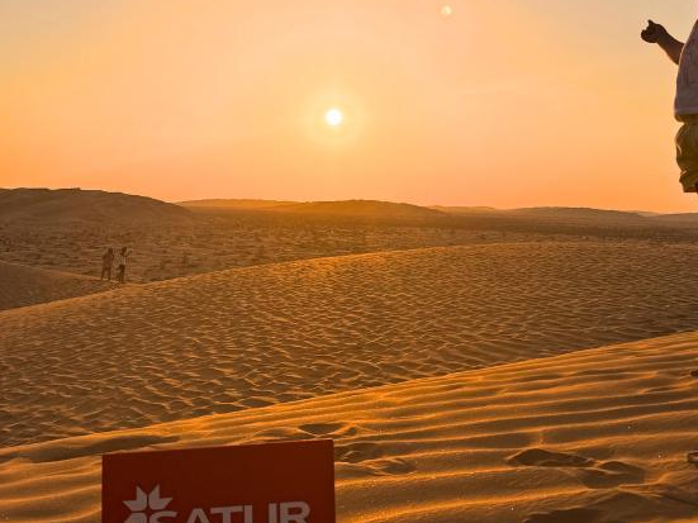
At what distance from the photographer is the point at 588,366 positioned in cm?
465

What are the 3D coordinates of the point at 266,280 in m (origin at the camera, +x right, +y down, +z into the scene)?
(-1.47, 0.34, 14.08)

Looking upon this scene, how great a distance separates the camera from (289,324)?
1046 centimetres

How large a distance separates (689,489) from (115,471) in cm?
166

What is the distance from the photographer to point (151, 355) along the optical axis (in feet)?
29.6

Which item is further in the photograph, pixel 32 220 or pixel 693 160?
pixel 32 220

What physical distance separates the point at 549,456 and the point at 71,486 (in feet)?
5.80

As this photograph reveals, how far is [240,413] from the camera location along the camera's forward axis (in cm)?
472

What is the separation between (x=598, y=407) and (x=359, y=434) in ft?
3.59

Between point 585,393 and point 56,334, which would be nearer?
point 585,393

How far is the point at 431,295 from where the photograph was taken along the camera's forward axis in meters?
12.1

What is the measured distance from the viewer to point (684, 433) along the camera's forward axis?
9.45ft

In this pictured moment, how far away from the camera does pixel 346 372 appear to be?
7.95 m

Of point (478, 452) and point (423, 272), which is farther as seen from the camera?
point (423, 272)

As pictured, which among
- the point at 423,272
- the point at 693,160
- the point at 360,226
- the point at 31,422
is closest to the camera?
the point at 693,160

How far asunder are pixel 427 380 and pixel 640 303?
717 cm

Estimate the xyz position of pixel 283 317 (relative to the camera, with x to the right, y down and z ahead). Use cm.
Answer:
(-91, 78, 1095)

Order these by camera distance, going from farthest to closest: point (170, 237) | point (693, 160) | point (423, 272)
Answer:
point (170, 237) > point (423, 272) > point (693, 160)

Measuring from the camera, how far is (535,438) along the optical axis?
3.06 metres

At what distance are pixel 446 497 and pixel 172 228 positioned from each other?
169 ft

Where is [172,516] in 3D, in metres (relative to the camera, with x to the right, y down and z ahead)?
(-0.43, 0.62, 1.94)

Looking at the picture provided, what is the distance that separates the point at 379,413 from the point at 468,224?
61950mm

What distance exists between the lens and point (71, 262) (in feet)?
97.7
